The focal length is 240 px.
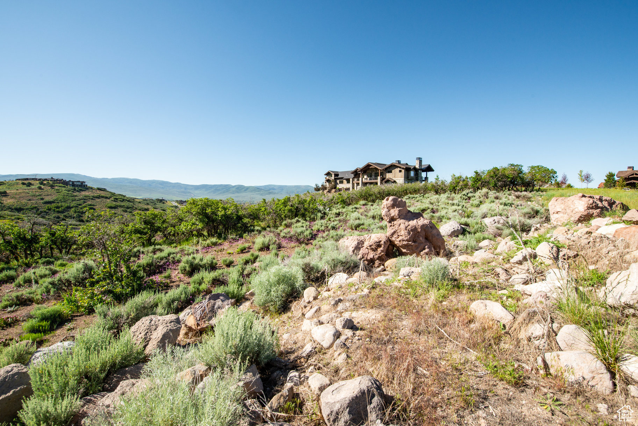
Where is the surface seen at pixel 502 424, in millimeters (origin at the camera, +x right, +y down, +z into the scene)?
(1535, 1771, 2010)

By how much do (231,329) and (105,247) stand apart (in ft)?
18.1

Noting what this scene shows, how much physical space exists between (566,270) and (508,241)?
4.03 meters

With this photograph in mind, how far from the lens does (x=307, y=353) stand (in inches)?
124

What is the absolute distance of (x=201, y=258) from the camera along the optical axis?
8672mm

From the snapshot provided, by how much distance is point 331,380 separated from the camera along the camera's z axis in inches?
103

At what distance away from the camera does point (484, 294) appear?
4.02m

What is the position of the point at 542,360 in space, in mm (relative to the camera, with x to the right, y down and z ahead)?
(2312, 1531, 2490)

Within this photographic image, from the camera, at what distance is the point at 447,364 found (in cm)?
268

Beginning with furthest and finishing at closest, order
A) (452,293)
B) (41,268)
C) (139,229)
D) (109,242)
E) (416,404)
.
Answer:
(139,229) → (41,268) → (109,242) → (452,293) → (416,404)

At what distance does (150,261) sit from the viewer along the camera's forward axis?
8539mm

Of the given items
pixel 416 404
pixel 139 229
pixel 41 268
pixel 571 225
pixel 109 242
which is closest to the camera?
pixel 416 404

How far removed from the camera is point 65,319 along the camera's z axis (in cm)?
542

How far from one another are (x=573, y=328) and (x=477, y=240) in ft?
20.0

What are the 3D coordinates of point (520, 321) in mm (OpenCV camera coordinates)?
(2528, 1365, 3012)

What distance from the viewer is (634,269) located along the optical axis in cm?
307

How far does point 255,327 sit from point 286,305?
7.02 feet

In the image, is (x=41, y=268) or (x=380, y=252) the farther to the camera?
(x=41, y=268)

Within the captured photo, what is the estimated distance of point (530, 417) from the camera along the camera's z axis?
2041 millimetres

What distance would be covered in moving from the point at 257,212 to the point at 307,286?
11064 mm

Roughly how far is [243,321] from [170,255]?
8628mm

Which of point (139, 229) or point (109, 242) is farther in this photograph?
point (139, 229)
